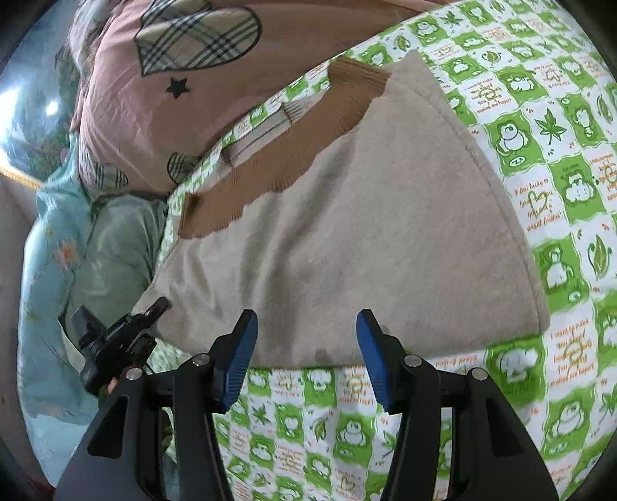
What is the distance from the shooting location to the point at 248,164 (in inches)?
12.64

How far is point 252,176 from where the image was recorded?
0.302 metres

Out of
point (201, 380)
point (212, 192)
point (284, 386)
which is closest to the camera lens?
point (201, 380)

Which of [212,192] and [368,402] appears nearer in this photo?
[368,402]

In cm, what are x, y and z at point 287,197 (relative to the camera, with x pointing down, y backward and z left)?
(-5.8, -24.1, 2.0)

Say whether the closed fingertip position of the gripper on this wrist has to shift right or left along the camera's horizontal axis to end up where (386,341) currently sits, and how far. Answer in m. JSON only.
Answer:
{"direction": "right", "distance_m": 0.032}

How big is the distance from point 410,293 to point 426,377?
0.088 meters

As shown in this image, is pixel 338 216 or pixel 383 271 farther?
pixel 338 216

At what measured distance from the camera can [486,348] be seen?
0.105m

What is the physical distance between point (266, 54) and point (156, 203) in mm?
517

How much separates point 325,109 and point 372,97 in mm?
65

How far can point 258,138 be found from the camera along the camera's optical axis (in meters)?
0.334

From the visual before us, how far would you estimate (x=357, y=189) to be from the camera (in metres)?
0.189

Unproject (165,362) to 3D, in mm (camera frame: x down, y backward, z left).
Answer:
(244, -424, 317)

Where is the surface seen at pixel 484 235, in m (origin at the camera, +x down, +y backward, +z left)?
(-0.011, -0.115, -0.109)

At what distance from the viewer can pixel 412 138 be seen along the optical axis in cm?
15.6

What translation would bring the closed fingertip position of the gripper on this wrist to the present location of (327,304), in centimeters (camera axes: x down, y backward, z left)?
(0.6, -6.8, -1.7)

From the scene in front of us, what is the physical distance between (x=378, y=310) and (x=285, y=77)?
1.166 feet

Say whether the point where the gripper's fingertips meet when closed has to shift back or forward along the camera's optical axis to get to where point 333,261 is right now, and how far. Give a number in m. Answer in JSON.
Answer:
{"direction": "forward", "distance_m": 0.068}

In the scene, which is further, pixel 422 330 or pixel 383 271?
pixel 383 271

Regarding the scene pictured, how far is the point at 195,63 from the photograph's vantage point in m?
0.248

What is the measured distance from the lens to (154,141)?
38.0cm

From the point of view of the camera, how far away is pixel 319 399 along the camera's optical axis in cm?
19.1

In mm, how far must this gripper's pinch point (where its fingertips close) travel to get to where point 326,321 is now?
71

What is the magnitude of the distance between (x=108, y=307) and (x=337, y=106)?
69.0 centimetres

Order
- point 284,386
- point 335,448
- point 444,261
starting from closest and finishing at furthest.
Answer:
point 444,261 → point 335,448 → point 284,386

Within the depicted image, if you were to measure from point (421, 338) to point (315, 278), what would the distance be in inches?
4.14
